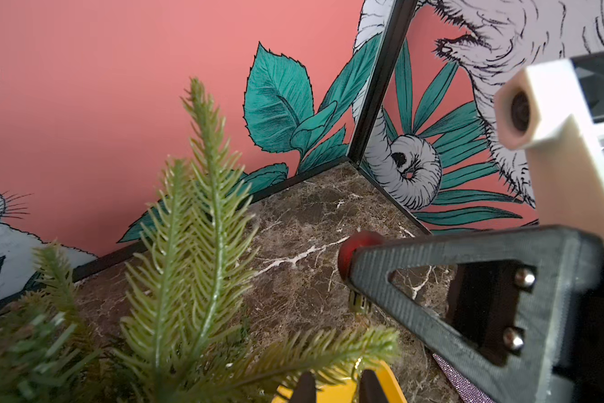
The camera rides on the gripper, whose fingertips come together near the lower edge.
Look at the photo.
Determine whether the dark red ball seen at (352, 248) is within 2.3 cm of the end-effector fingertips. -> no
